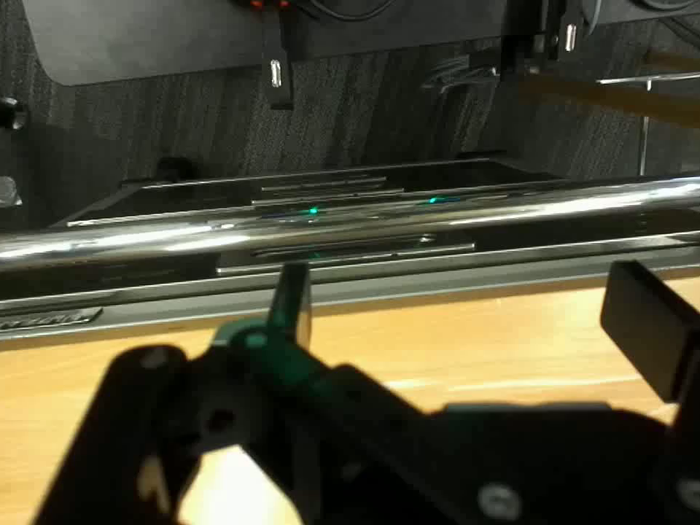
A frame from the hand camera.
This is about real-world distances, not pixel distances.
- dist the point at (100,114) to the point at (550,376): 50.7 inches
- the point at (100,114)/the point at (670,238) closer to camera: The point at (670,238)
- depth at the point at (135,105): 52.2 inches
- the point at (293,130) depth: 53.6 inches
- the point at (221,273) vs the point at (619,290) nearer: The point at (619,290)
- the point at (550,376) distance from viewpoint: 14.8 inches
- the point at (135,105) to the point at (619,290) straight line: 54.2 inches
